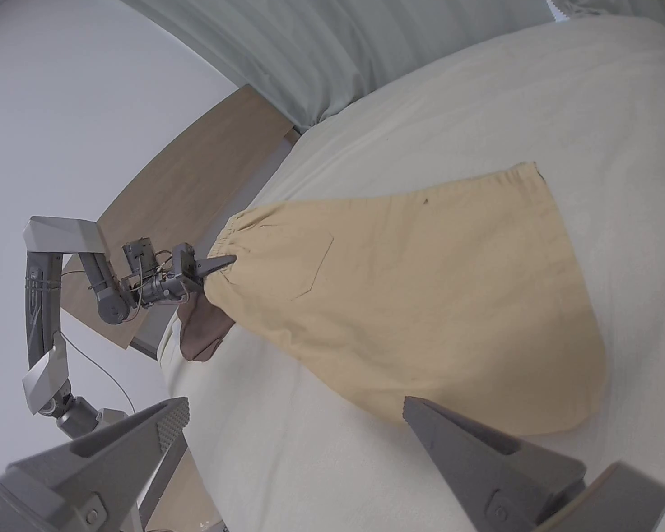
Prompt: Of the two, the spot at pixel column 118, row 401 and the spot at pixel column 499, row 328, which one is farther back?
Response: the spot at pixel column 118, row 401

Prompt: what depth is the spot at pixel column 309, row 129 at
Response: 129.5 cm

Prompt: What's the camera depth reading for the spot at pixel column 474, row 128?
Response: 33.5 cm

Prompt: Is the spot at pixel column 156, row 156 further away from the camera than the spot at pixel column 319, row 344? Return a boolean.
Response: true

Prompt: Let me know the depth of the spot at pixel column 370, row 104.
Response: 85.7 cm

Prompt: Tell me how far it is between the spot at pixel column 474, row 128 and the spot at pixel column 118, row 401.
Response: 140.8 cm

